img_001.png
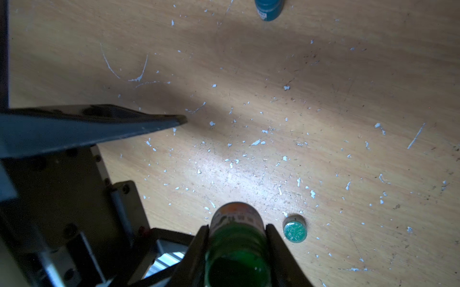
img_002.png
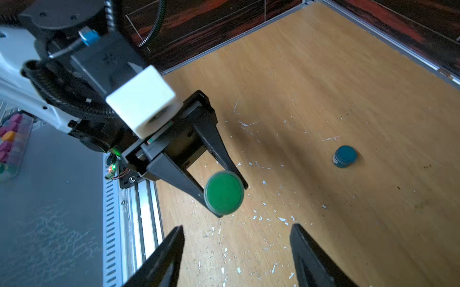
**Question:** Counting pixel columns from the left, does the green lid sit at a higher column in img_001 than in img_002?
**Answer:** yes

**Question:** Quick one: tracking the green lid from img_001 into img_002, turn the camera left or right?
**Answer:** left

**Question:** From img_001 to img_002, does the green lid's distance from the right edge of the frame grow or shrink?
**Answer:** grow

